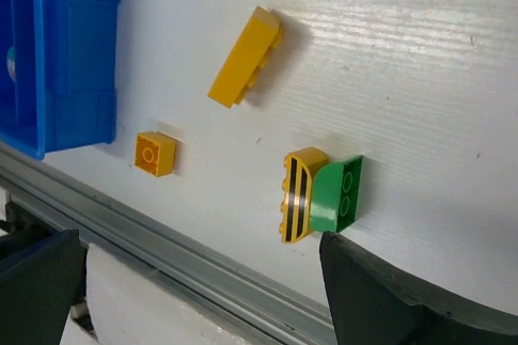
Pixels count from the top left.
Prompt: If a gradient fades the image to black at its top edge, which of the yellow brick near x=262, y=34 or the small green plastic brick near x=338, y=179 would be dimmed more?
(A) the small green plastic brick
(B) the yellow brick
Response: (B) the yellow brick

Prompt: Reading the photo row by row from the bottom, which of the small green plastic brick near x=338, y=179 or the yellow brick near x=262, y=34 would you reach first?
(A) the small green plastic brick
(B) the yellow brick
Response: (A) the small green plastic brick

